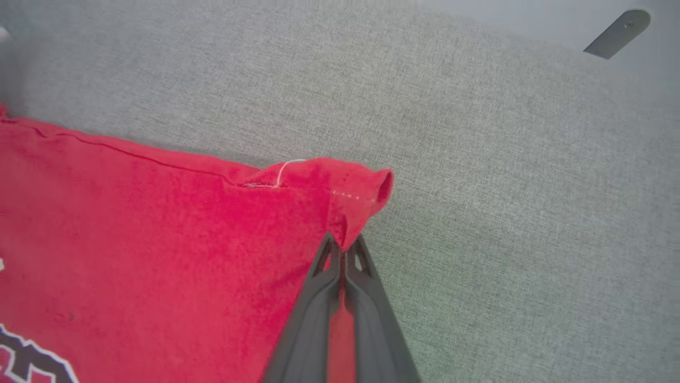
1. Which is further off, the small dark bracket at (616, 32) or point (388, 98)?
The small dark bracket at (616, 32).
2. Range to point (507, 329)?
5.6 inches.
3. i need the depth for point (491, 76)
7.3 inches.
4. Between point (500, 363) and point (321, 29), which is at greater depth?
Point (321, 29).
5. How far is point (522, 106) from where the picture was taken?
7.0 inches.
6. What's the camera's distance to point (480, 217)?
6.1 inches.
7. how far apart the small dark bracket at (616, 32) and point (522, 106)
13.6 inches.
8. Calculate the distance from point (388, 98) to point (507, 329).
6.1 inches.
